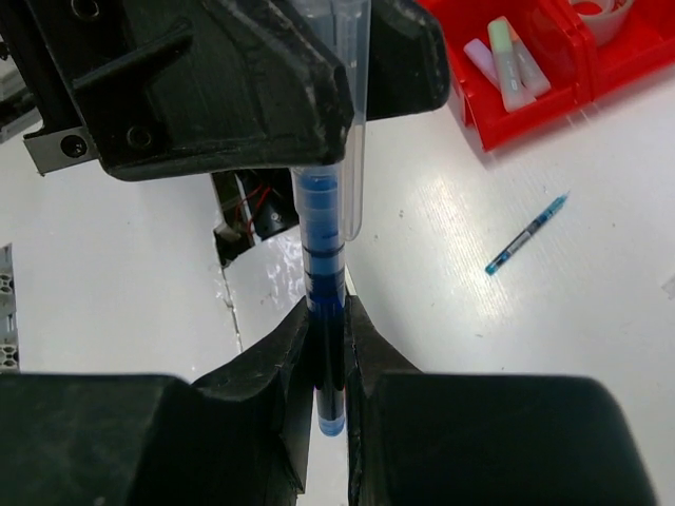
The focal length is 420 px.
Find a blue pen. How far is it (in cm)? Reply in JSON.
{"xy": [559, 202], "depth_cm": 44.2}
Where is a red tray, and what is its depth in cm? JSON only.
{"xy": [582, 71], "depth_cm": 41.5}
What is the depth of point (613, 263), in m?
0.416
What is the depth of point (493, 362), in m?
0.425
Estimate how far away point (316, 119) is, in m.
0.080
